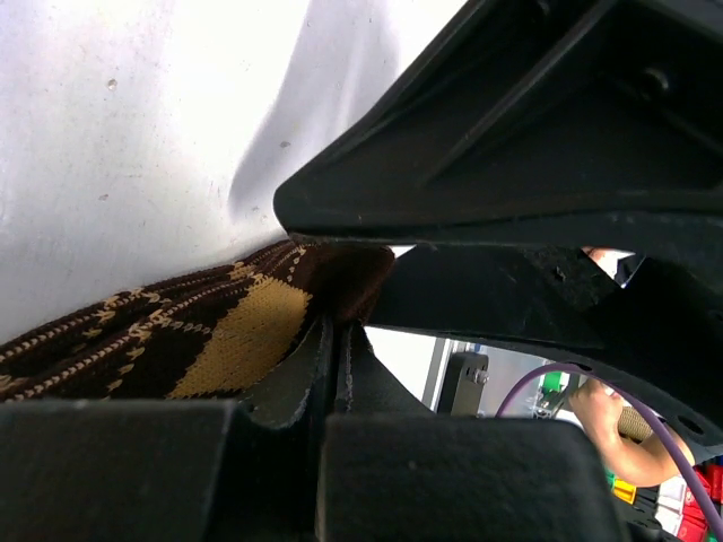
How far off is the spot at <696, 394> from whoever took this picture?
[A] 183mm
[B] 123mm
B
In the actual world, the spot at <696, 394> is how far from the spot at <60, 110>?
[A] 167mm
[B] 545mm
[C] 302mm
A
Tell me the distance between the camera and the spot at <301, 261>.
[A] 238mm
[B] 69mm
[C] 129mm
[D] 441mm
C
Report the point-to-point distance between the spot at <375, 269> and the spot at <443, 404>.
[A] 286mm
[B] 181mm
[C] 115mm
B
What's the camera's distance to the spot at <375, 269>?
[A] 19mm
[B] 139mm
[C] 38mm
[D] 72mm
B
